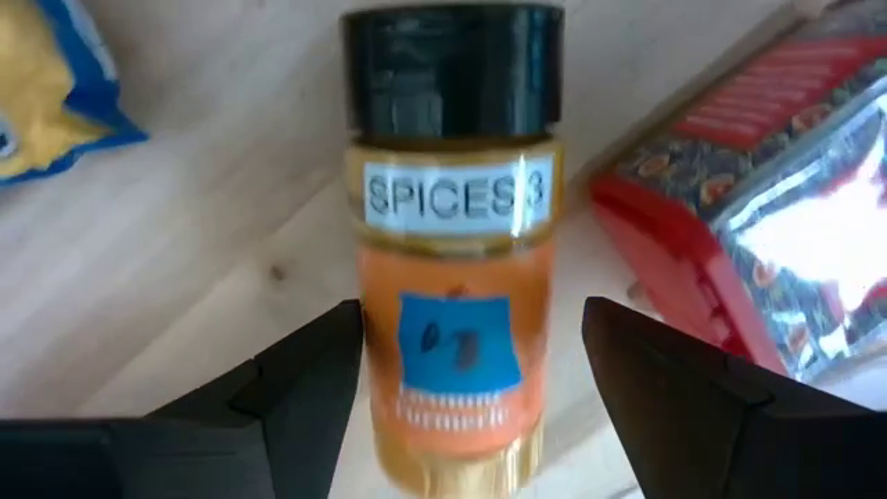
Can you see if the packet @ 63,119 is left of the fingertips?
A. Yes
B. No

A

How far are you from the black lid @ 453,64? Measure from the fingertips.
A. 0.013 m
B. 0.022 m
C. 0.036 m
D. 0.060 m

D

